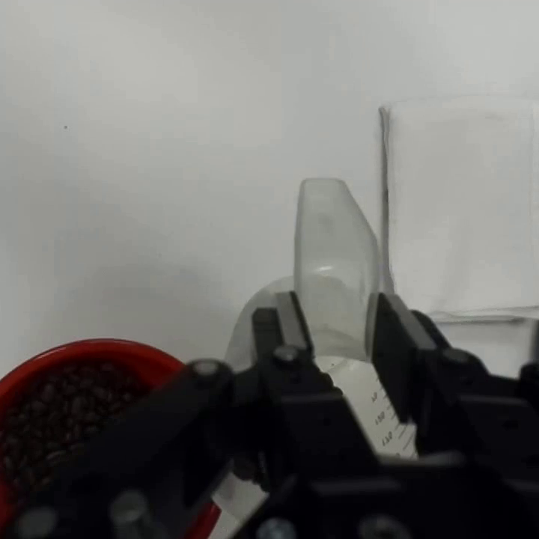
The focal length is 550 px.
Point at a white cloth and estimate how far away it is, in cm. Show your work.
Pixel: (468, 234)
Edge pixels: (461, 98), (473, 320)
Size in pixels = sqrt((473 - 461)^2 + (320 - 98)^2) = 222 px
Physical size: about 17.6 cm
Distance = focal length * physical size / size in pixels = 550 * 17.6 / 222 = 43.6 cm
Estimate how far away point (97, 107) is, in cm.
37.0
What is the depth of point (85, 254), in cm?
37.1
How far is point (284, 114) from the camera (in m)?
0.407
